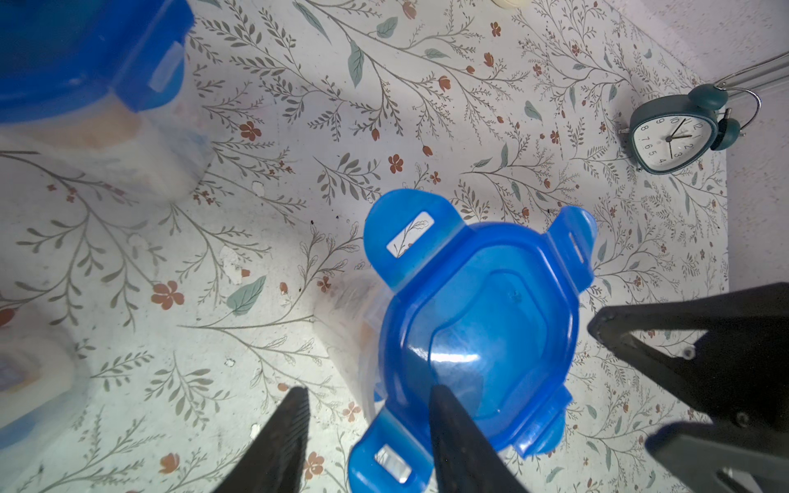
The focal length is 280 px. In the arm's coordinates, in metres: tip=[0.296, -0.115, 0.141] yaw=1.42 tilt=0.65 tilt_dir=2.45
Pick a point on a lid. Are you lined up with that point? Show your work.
Lid: at (481, 325)
Where the gripper would land if it went straight down: (375, 400)
Error right in the image ≈ 0.038 m
Error up in the image ≈ 0.023 m
Image right, in the arm's axes = (cos(yaw), sin(yaw)) = (cos(1.42), sin(1.42)) = (0.150, 0.989)
Image up, in the arm's axes = (-sin(yaw), cos(yaw)) = (-0.989, 0.150)
Move = error right × image right + error up × image up = 0.038 × (0.150, 0.989) + 0.023 × (-0.989, 0.150) = (-0.017, 0.041) m
New position = tip + move = (0.296, -0.115) + (-0.017, 0.041) = (0.279, -0.074) m
Distance to move = √((-0.017)² + 0.041²) = 0.044 m
Lined up (within 0.02 m)? 0.044 ≥ 0.02, so no
